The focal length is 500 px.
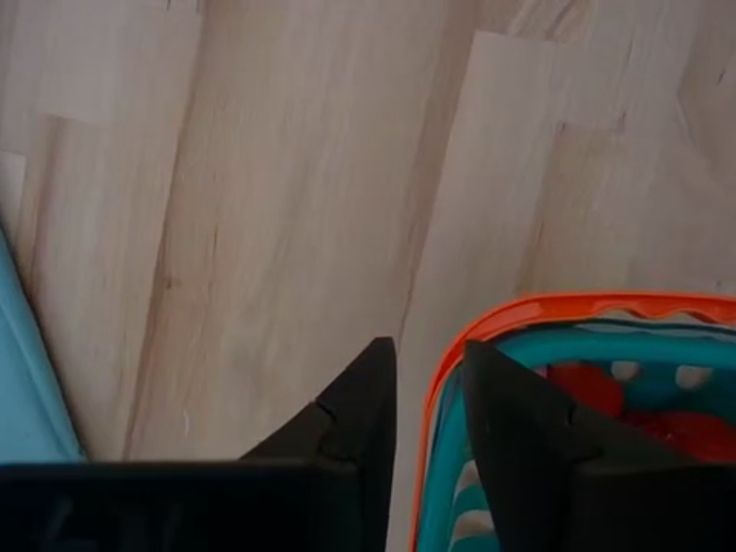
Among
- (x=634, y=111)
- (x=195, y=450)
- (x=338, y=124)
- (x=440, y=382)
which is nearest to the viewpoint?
(x=440, y=382)

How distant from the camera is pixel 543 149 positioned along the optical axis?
0.22 meters

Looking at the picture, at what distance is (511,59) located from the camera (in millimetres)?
225

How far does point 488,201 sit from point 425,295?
0.05m

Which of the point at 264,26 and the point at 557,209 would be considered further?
the point at 264,26

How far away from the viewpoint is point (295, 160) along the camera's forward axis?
25.0 cm

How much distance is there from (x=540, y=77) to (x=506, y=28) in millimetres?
28

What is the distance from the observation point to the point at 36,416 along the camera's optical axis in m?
0.28

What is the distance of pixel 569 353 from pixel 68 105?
0.29 m

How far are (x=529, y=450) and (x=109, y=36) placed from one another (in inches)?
11.86

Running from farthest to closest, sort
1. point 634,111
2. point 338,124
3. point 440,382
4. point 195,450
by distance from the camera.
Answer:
point 195,450
point 338,124
point 634,111
point 440,382

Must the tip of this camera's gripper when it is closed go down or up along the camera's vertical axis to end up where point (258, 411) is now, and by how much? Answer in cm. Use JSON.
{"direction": "down", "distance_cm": 5.1}

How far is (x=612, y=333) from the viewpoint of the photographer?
0.14 metres

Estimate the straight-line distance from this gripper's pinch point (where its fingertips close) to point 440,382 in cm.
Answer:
4.1

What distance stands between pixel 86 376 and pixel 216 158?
14.5 centimetres

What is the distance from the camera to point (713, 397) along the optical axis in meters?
0.20

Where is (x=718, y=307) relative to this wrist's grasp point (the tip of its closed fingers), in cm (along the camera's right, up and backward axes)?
(8.9, 1.1, -3.1)

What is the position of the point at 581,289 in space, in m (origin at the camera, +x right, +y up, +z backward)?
(0.097, -0.006, -0.222)

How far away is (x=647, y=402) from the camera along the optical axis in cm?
21.0

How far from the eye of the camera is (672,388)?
0.680 ft

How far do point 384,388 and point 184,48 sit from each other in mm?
247

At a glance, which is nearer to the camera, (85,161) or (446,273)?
(446,273)

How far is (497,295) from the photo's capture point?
0.758 ft

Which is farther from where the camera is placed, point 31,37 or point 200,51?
point 31,37

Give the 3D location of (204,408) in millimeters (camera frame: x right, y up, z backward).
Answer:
(-88, -71, -269)

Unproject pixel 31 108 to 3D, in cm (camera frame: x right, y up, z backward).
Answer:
(-18.9, 9.4, -28.4)

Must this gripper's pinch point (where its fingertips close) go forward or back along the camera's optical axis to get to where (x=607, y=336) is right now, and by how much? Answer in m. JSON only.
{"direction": "forward", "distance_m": 0.032}
